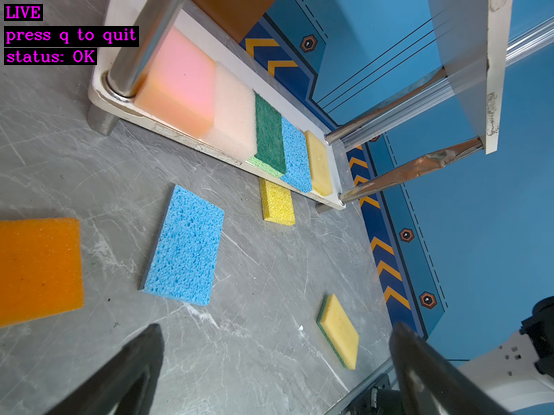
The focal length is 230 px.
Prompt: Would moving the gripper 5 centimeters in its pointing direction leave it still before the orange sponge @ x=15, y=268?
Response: yes

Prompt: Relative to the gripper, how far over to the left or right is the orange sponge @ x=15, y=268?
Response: 18.7 centimeters left

